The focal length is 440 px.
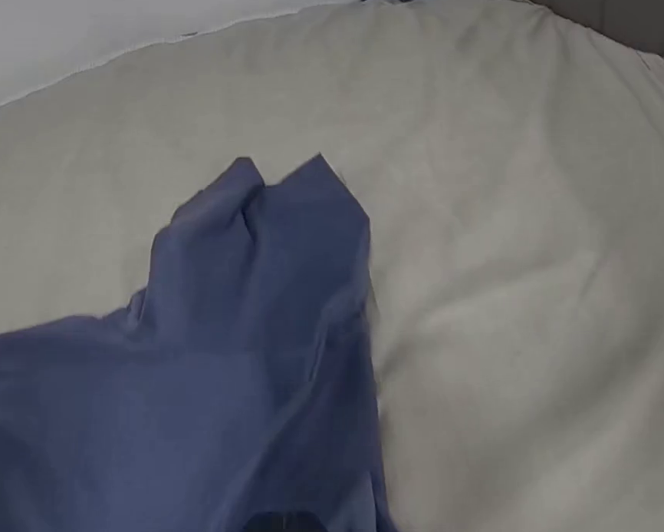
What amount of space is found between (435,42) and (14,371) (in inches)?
25.43

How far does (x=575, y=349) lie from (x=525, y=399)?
0.051 m

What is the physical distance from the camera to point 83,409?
0.760 feet

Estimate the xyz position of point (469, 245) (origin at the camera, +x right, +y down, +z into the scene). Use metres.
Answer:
(0.098, -0.016, 0.305)

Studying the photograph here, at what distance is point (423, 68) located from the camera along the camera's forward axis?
0.514 metres

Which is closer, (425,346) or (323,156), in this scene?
(425,346)

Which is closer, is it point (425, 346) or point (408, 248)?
point (425, 346)

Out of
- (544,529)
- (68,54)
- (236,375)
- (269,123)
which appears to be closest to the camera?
(544,529)

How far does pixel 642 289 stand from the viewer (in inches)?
10.44

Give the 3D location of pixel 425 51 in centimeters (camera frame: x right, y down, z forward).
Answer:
(13.3, -30.0, 56.0)

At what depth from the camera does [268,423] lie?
8.46 inches

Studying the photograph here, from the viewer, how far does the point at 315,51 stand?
0.601 m

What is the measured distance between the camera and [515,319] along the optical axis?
261 mm

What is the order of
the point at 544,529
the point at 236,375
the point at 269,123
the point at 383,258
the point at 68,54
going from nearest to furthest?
1. the point at 544,529
2. the point at 236,375
3. the point at 383,258
4. the point at 269,123
5. the point at 68,54

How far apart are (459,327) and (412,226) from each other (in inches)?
3.58

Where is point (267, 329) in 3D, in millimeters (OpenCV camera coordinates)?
(-39, 38, 258)

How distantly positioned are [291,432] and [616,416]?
18.8 cm

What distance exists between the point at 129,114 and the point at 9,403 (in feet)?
1.397

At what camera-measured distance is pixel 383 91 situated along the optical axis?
474 mm

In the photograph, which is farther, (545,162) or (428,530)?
(545,162)

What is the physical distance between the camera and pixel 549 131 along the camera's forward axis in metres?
0.392

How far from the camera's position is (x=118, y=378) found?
24.6cm

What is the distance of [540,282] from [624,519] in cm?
15.9
